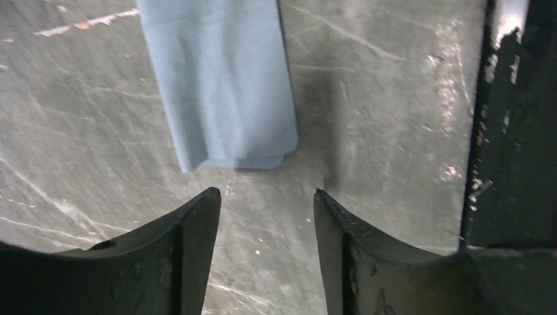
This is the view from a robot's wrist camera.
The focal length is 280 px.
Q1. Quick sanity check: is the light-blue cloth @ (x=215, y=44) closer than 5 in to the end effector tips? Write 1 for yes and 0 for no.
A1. 1

